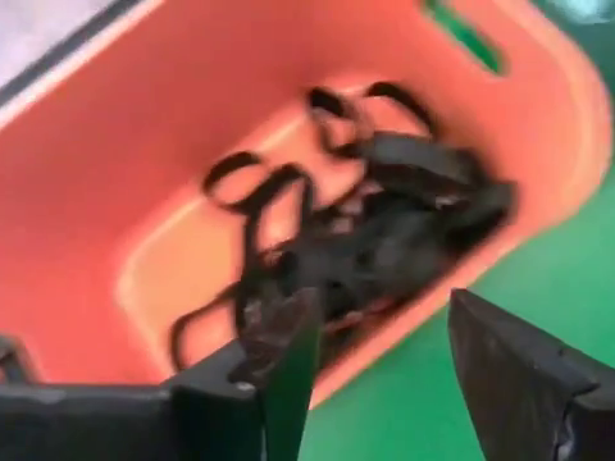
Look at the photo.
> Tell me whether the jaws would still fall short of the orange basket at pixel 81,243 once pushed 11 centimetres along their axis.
yes
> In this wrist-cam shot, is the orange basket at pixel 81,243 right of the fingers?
no
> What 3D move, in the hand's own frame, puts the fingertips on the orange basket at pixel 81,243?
left: 16.7 centimetres / down: 3.5 centimetres / forward: 13.8 centimetres
